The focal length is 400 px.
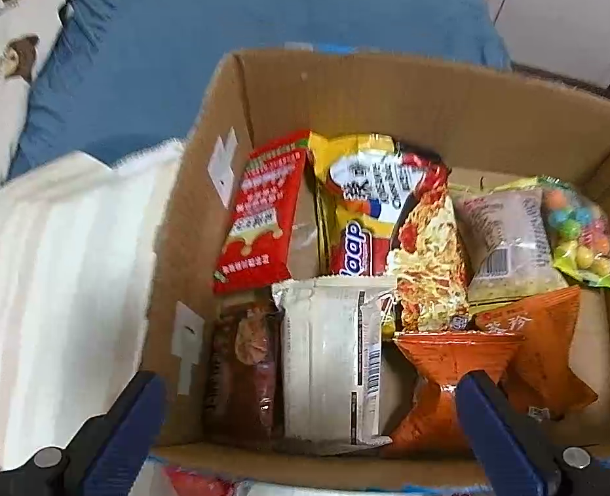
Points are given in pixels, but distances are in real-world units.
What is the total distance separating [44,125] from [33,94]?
132mm

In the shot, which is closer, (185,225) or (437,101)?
(185,225)

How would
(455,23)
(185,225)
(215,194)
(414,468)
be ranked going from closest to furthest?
(414,468) < (185,225) < (215,194) < (455,23)

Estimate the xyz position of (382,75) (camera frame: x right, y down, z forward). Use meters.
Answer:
(0.052, -0.118, 0.254)

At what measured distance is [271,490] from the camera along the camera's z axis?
22.3 centimetres

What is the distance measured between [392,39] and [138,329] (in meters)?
0.914

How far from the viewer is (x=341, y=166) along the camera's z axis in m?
0.291

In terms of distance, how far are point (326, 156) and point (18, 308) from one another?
267 millimetres

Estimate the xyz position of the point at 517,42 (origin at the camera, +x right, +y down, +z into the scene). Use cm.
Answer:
(97.1, -95.3, 149.3)

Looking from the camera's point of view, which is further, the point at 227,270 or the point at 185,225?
the point at 227,270

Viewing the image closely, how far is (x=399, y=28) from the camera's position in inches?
35.65

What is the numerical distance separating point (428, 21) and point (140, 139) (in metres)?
0.821

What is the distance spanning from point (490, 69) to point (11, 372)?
1.333 feet

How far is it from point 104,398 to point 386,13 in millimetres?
1070

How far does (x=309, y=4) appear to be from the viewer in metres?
0.948

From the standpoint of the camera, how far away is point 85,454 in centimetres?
6.7

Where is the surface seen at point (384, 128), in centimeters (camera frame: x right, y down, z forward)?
(6.1, -9.3, 29.9)

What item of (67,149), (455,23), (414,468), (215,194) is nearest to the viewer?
(414,468)

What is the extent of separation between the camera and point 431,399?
213mm

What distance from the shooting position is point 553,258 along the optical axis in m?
0.256

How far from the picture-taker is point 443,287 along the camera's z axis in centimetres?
25.2

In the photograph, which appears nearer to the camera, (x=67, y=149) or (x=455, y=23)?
(x=67, y=149)

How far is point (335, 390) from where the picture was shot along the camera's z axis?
21.1 cm
